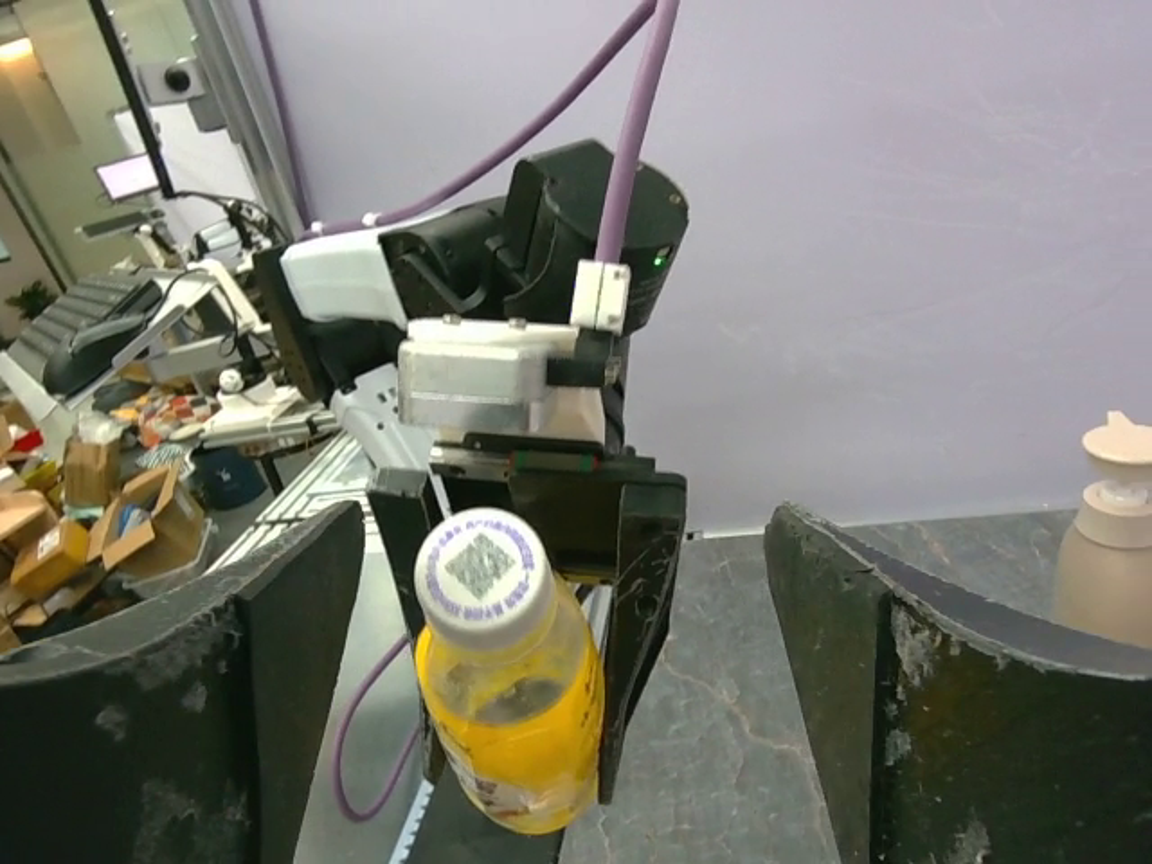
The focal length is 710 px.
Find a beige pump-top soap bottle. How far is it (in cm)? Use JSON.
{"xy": [1106, 549], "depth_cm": 45.2}
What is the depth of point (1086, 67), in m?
0.584
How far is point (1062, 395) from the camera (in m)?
0.713
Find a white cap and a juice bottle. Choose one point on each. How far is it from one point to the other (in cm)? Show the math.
White cap: at (486, 585), depth ≈ 15.2 cm
Juice bottle: at (510, 675), depth ≈ 17.2 cm
Offset across the image ≈ 2.7 cm
Depth offset = 17.2 - 15.2 = 2.0 cm
Straight-line distance = √(offset across the image² + depth offset²) = √(2.7² + 2.0²) = 3.4 cm
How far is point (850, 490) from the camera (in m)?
0.808
